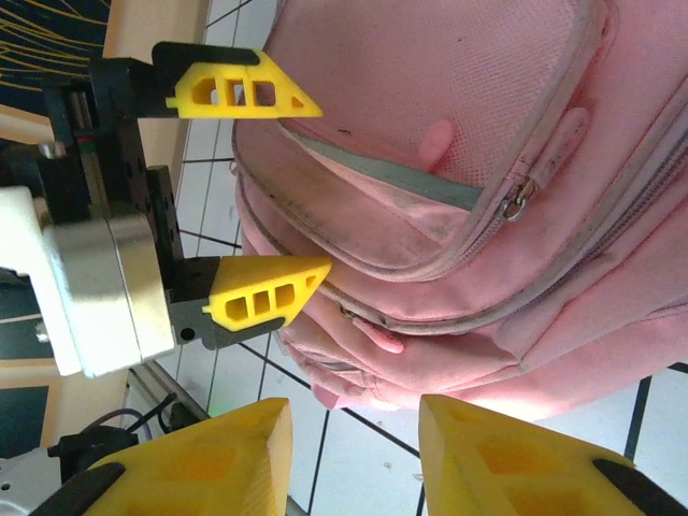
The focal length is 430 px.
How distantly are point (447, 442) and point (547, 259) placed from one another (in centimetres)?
10.7

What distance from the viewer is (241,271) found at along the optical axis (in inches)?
8.06

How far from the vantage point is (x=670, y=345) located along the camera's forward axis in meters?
0.152

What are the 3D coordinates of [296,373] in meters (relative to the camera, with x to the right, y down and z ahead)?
(-0.042, 0.098, 0.376)

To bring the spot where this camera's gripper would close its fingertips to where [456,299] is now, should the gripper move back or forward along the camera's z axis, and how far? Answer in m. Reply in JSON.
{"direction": "forward", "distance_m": 0.086}

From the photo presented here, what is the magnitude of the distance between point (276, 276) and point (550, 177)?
12.0 centimetres

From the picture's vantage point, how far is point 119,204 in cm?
15.5

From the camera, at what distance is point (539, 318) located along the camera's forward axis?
16.4 centimetres

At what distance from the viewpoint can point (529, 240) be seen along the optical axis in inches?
6.23

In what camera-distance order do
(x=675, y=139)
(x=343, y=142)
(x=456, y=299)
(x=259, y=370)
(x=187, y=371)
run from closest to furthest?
1. (x=675, y=139)
2. (x=456, y=299)
3. (x=343, y=142)
4. (x=259, y=370)
5. (x=187, y=371)

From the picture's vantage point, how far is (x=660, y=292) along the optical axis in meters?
0.135

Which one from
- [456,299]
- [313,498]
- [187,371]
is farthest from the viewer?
[187,371]

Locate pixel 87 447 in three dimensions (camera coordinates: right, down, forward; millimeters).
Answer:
(-235, 170, 386)

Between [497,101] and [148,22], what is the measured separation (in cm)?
67.3

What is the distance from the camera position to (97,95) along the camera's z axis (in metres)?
0.147

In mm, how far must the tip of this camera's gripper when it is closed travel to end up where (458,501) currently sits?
35

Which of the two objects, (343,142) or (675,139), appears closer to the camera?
(675,139)

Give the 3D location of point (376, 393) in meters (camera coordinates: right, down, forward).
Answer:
(0.018, 0.070, 0.226)

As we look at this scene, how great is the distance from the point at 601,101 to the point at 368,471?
26.9cm

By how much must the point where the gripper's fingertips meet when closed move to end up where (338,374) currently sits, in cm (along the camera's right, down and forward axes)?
(-0.5, 2.8, 14.5)

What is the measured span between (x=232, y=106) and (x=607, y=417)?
0.713 feet

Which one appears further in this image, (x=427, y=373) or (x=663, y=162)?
(x=427, y=373)

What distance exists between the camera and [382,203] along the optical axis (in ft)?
0.643

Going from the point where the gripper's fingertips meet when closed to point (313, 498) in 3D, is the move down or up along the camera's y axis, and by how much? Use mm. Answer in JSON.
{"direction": "down", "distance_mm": 157}

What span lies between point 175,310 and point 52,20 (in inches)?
24.44

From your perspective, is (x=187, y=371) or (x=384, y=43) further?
(x=187, y=371)

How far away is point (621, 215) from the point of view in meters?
0.140
